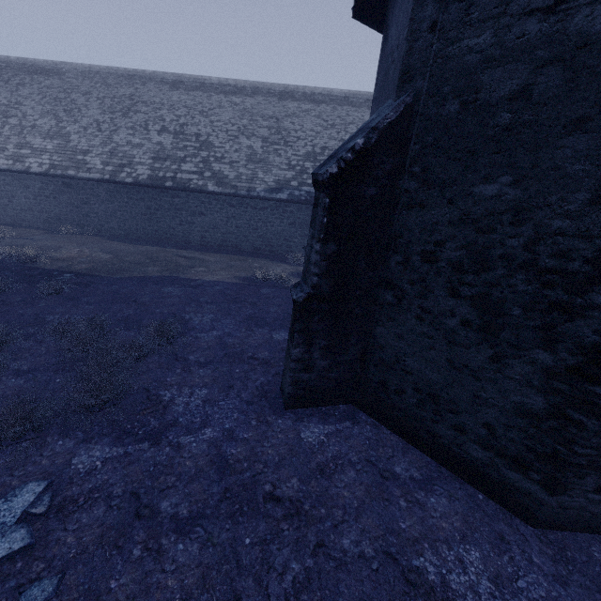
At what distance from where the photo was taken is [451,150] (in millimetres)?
3764

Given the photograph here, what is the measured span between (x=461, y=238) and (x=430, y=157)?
115 centimetres

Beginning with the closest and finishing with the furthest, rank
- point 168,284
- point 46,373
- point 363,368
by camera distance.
point 363,368 → point 46,373 → point 168,284

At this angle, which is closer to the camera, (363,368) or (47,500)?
(47,500)

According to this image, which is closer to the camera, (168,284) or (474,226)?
(474,226)

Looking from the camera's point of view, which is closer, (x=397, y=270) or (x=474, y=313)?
(x=474, y=313)

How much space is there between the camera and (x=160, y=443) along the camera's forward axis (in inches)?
183

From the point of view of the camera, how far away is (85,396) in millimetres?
5078

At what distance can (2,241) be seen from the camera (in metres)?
13.4

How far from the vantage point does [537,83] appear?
10.1 ft

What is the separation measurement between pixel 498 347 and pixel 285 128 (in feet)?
56.5

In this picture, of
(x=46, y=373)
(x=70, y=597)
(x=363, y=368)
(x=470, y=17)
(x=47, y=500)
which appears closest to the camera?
(x=70, y=597)

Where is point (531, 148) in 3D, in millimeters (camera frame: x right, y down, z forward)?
(2482, -1626, 3223)

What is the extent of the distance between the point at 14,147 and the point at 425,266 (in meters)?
21.7

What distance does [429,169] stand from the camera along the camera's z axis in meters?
3.99

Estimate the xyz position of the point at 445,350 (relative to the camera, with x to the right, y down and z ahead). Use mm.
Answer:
(2095, 726, 4340)

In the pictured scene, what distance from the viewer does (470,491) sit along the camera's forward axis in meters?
4.41

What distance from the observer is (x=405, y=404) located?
16.4 ft

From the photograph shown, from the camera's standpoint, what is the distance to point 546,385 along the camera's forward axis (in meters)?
3.57

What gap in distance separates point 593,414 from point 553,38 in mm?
3915

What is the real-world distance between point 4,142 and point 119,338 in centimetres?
1768

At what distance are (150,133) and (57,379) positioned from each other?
1557 cm

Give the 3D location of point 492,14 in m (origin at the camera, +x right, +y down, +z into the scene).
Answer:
(2.06, -3.06, 3.22)
